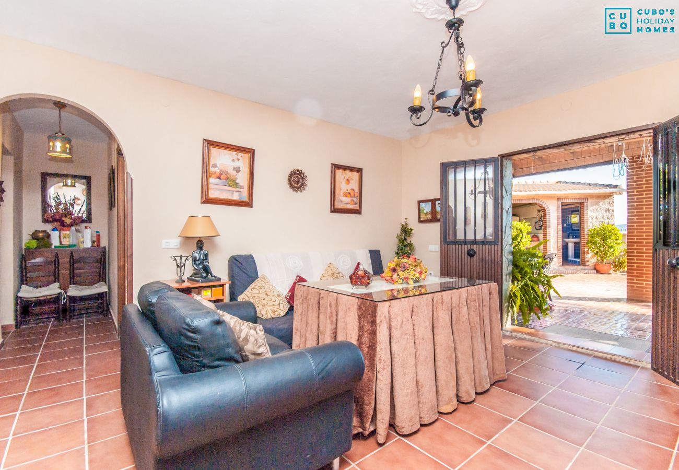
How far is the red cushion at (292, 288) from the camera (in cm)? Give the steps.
Endpoints: (302, 276), (288, 303)
Physical size ≈ 33.5 cm
Size in pixels = √((302 − 288)² + (303 − 276)²) = 30 px
Focal length ≈ 330 px
Distance from the camera = focal length × physical size ÷ size in pixels = 330 × 33.5 ÷ 30 = 368.5 cm
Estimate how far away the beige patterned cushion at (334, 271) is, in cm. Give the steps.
Endpoints: (320, 276), (345, 276)
Physical size ≈ 31.3 cm
Size in pixels = 345 − 320 = 25 px
Distance from the camera = focal length × physical size ÷ size in pixels = 330 × 31.3 ÷ 25 = 413.2 cm
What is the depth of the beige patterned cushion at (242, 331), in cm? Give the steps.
Endpoints: (221, 310), (251, 360)
Physical size ≈ 28.7 cm
Size in pixels = √((251 − 221)² + (360 − 310)²) = 58 px
Distance from the camera = focal length × physical size ÷ size in pixels = 330 × 28.7 ÷ 58 = 163.3 cm
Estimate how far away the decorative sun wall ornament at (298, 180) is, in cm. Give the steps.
Endpoints: (298, 168), (297, 192)
Physical size ≈ 32.7 cm
Size in pixels = √((298 − 297)² + (192 − 168)²) = 24 px
Distance from the camera = focal length × physical size ÷ size in pixels = 330 × 32.7 ÷ 24 = 449.6 cm
